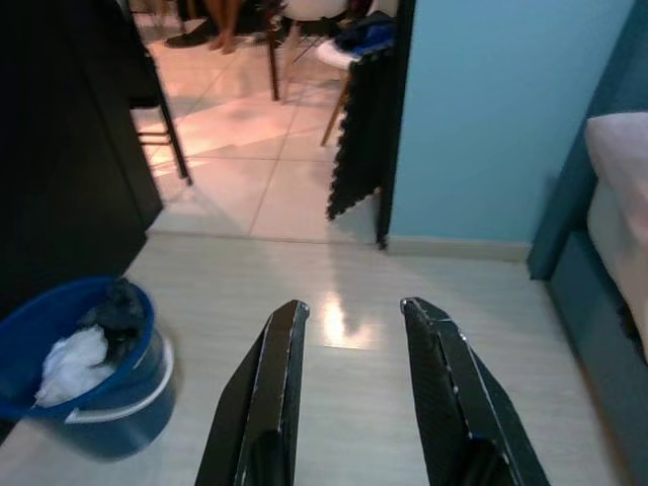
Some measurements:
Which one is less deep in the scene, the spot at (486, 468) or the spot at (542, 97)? the spot at (486, 468)
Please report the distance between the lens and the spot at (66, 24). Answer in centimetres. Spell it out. ninety-two centimetres
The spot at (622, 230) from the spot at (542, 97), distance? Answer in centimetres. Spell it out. thirty-four centimetres
